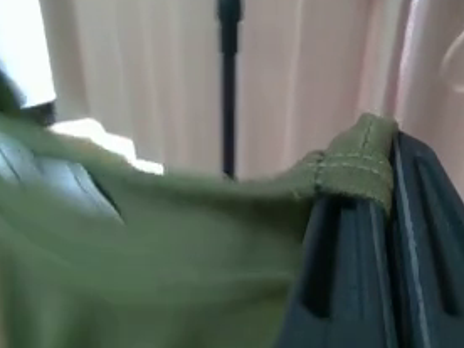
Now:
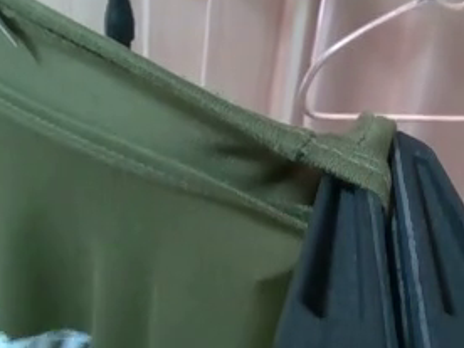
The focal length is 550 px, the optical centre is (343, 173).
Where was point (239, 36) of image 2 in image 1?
[331, 8]
